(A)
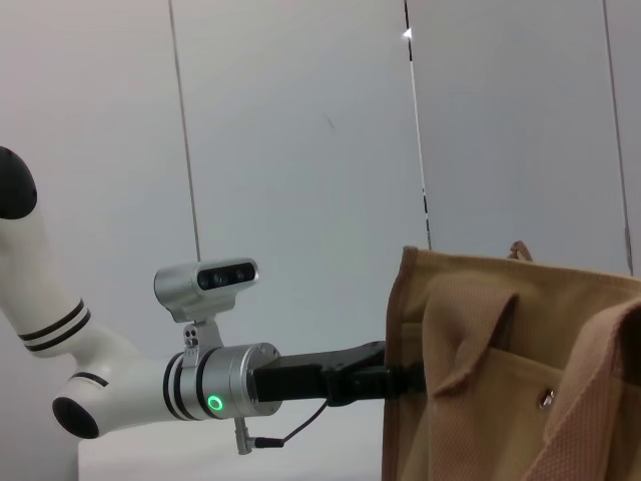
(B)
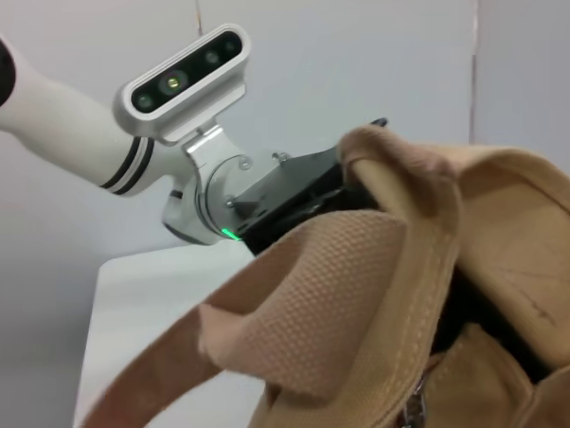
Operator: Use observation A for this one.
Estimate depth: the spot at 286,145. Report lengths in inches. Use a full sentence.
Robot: The camera sees the spot at 286,145 at a depth of 37 inches.
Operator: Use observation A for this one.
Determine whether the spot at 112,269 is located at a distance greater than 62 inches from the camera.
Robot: no
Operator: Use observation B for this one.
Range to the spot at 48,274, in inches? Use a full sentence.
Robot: The spot at 48,274 appears at a camera distance of 31 inches.
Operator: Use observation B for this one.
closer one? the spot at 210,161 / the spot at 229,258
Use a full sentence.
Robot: Of the spot at 229,258 and the spot at 210,161, the one nearer the lens is the spot at 210,161.
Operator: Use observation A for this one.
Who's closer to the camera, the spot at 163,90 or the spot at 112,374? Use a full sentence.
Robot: Of the two, the spot at 163,90 and the spot at 112,374, the one nearest the camera is the spot at 112,374.
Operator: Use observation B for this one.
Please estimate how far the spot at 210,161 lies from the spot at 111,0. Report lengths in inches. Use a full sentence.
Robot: A string stretched from the spot at 210,161 to the spot at 111,0 would measure 20 inches.
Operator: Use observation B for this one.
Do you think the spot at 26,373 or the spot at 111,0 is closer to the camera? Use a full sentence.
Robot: Looking at the spot at 26,373 and the spot at 111,0, the camera sits closer to the spot at 111,0.
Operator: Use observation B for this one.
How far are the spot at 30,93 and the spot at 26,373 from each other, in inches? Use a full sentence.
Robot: The spot at 26,373 lies at a distance from the spot at 30,93 of about 24 inches.
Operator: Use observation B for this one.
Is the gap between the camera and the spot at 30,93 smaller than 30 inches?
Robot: yes
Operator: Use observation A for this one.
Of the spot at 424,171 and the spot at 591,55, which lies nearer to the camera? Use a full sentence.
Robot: Of the spot at 424,171 and the spot at 591,55, nearest the camera position is the spot at 591,55.
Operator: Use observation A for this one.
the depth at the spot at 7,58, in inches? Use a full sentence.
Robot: Along the camera's viewing axis, the spot at 7,58 is 32 inches out.
